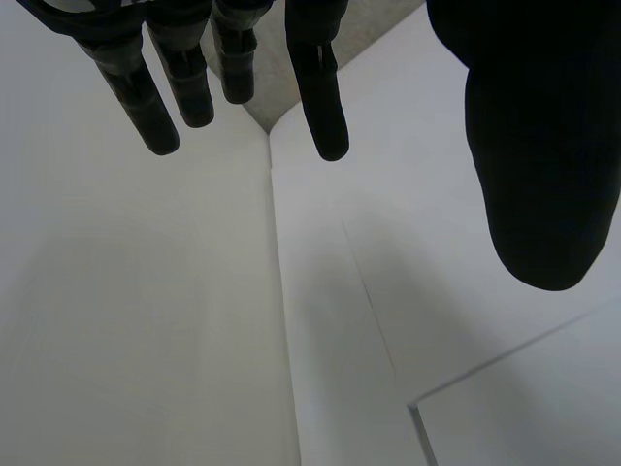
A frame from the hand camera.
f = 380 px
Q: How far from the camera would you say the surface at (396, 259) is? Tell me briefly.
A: Roughly 0.273 meters from the viewpoint.
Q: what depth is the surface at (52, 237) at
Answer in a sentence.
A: I'd estimate 0.204 meters.
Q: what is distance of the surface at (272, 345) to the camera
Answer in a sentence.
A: It's 0.301 meters away.
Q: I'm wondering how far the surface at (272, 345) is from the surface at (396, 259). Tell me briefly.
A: Somewhere around 0.119 meters.
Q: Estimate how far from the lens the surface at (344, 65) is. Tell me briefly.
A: About 0.614 meters from the camera.
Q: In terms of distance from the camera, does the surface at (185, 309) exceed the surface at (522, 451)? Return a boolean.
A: True
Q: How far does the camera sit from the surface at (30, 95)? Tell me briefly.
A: Roughly 0.250 meters from the viewpoint.
